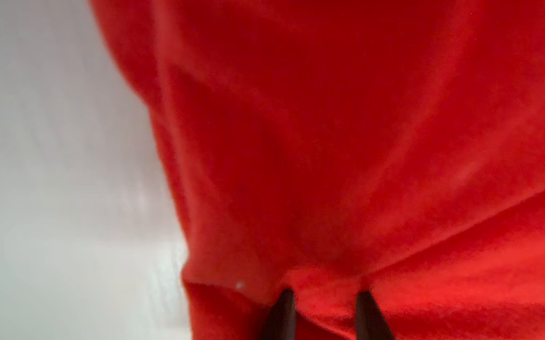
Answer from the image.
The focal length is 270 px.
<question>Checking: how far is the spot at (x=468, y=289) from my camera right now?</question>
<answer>102 millimeters</answer>
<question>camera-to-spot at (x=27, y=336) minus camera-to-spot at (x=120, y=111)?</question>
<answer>42 millimeters</answer>
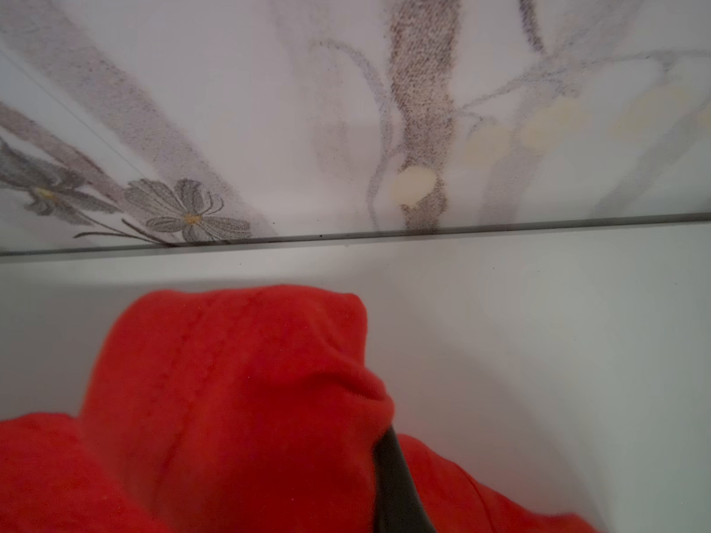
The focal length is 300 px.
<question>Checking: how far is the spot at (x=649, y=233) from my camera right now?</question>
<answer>254 millimeters</answer>
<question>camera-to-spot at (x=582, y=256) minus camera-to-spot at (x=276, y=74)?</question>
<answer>102 millimeters</answer>
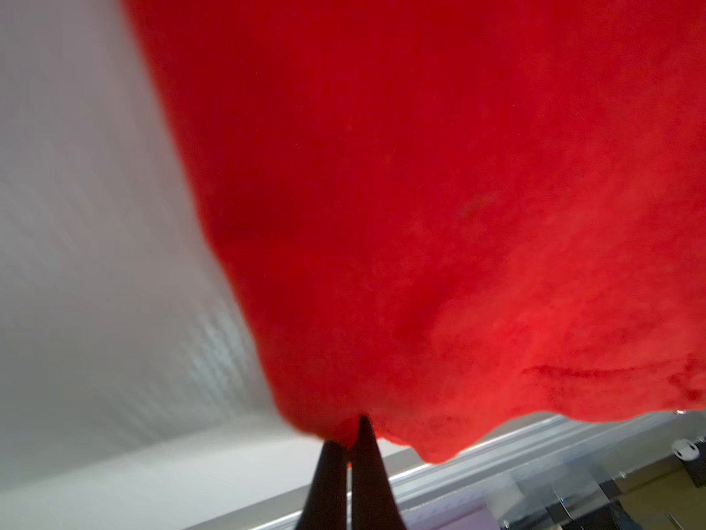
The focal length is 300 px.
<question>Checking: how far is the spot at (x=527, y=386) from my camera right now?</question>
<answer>118 millimeters</answer>
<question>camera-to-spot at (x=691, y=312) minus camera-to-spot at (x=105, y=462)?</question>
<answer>27 millimeters</answer>
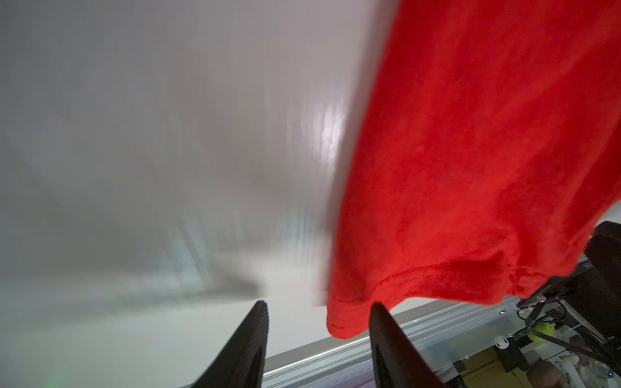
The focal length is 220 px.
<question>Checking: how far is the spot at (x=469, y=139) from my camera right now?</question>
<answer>71 millimeters</answer>
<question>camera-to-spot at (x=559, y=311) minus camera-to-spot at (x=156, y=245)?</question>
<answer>269 millimeters</answer>
